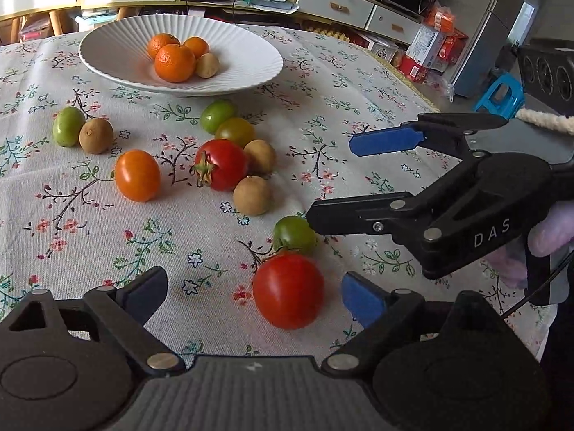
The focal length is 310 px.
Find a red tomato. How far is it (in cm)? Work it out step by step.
Pixel: (289, 285)
Endpoints: (259, 311), (319, 271)
Apparent size = √((319 - 259)² + (311 - 271)²) = 72 px
Real size ≈ 3.6 cm
Distance from the camera = focal length · real size / apparent size = 310 · 3.6 / 72 = 15.5 cm
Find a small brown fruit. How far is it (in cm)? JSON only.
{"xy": [95, 139], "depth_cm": 19.5}
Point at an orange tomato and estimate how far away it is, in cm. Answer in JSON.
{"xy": [136, 168], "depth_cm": 17.6}
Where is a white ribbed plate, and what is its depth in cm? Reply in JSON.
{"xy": [114, 50], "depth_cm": 26.6}
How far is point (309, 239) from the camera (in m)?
0.18
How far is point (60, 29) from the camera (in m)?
0.86
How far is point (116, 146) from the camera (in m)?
0.22
